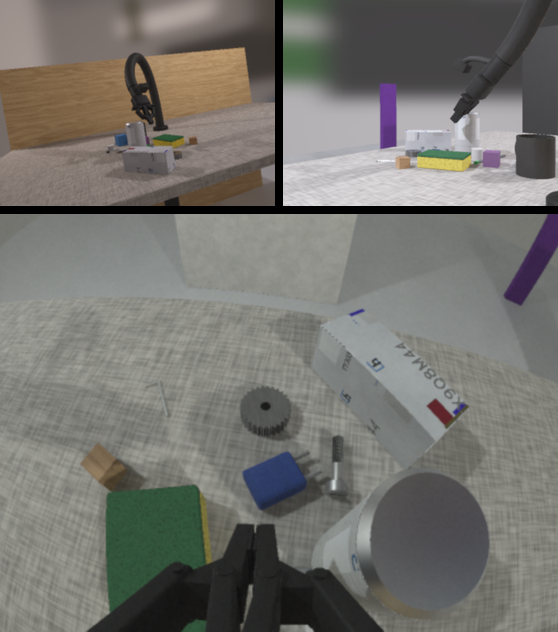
What's the 3D distance the block located at 104,467 to the gear located at 265,418?
=> Approximately 140 millimeters.
Tell me if the point at 149,417 is beyond 100 millimeters from the camera. Yes or no?
=> Yes.
does the camera sit more than 480 millimeters from the hex key located at 161,395
Yes or no?
=> No.
What's the range from the camera to the point at 301,232?
=> Approximately 1239 millimeters.
depth of the gear located at 265,418
=> Approximately 251 millimeters.
